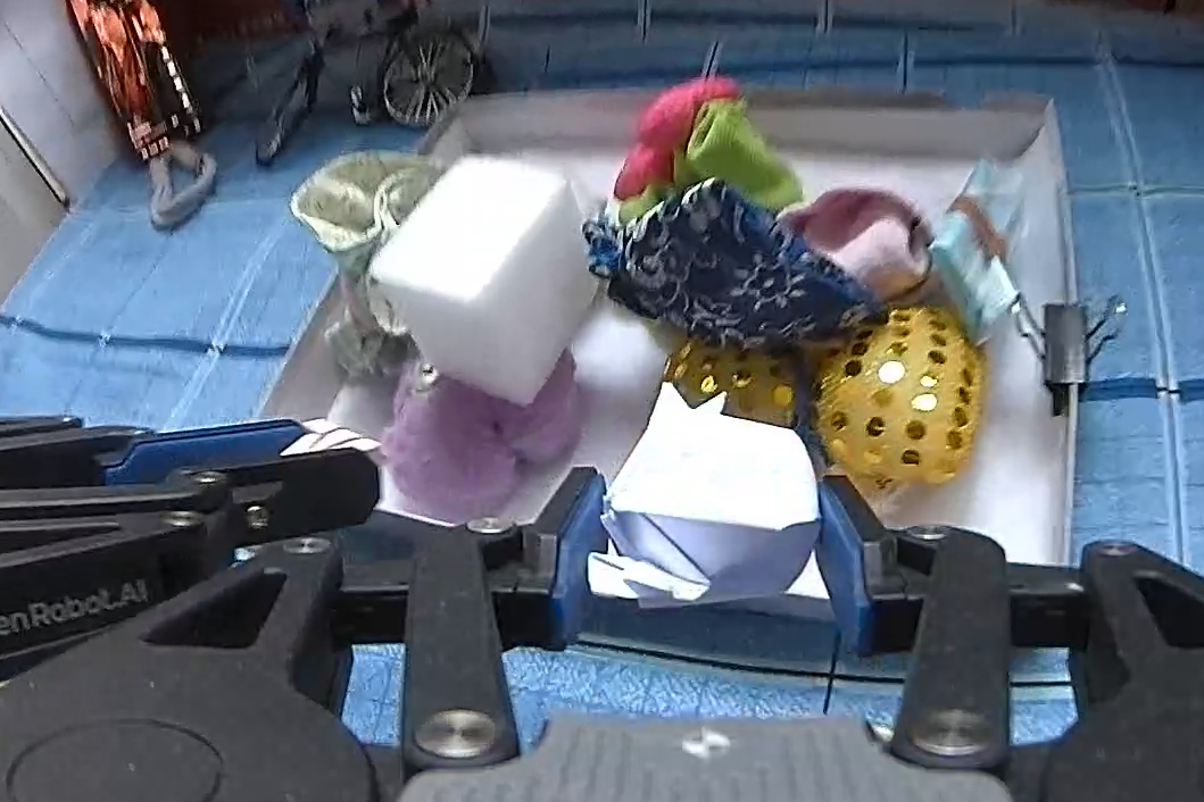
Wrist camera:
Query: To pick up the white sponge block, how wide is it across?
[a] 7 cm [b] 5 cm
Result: [a]
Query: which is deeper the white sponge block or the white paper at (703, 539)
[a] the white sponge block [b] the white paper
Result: [a]
